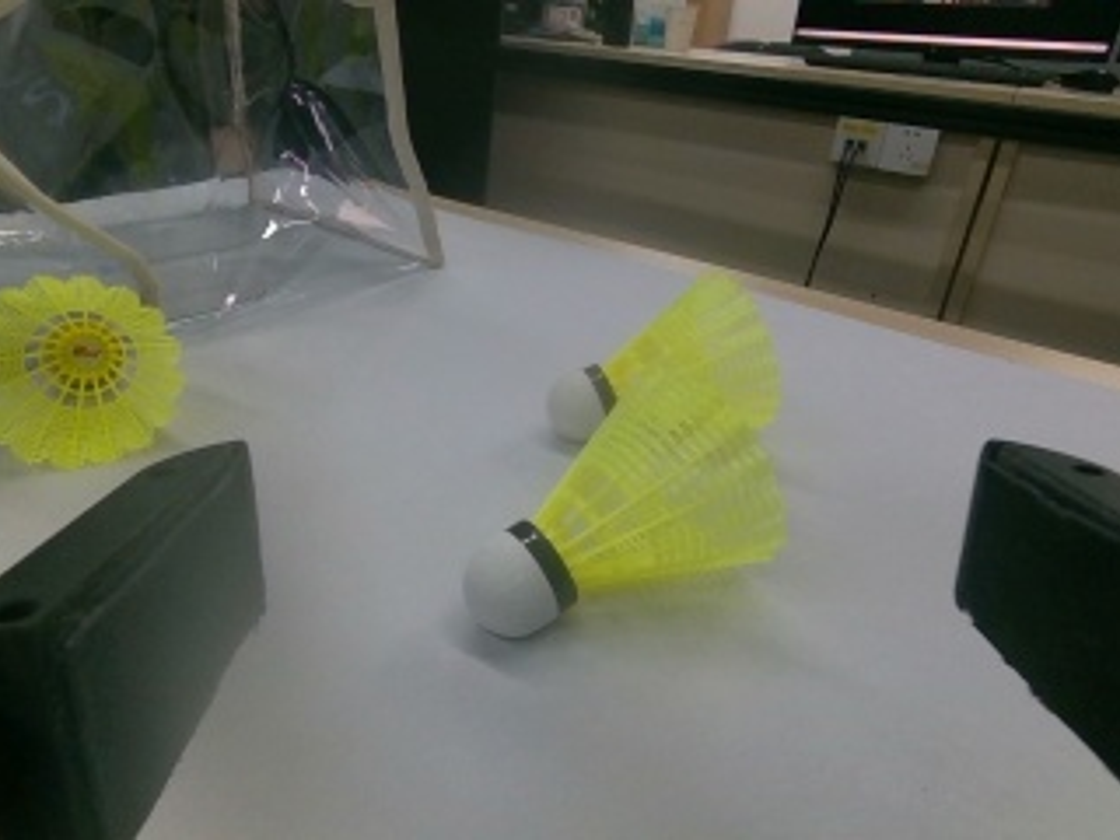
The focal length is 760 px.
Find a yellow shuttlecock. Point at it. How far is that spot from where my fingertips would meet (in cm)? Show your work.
Where the fingertips would meet: pixel (601, 463), depth ≈ 11.2 cm
Yellow shuttlecock: pixel (64, 362), depth ≈ 25.3 cm
Forward = object depth - fingertip depth = 25.3 - 11.2 = 14.1 cm
Right of the fingertips ≈ -16.9 cm
Down from the fingertips ≈ -2.5 cm
Total distance = sqrt(forward^2 + right^2 + down^2) = sqrt(14.1^2 + (-16.9)^2 + (-2.5)^2) = 22.2 cm
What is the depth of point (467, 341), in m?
0.369
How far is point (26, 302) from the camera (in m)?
0.246
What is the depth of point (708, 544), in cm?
20.0
